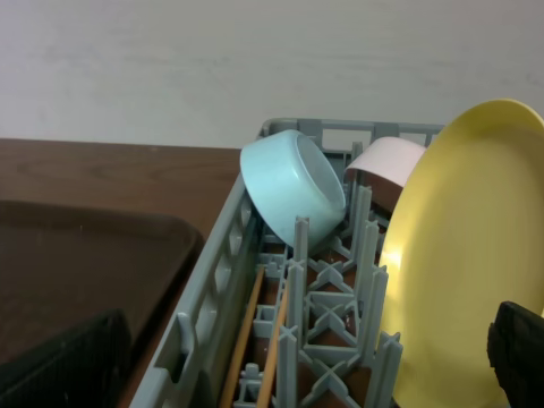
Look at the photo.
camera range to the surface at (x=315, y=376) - 25.6 cm.
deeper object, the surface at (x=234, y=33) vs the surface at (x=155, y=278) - The surface at (x=234, y=33).
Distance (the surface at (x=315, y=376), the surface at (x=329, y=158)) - 28.4 cm.
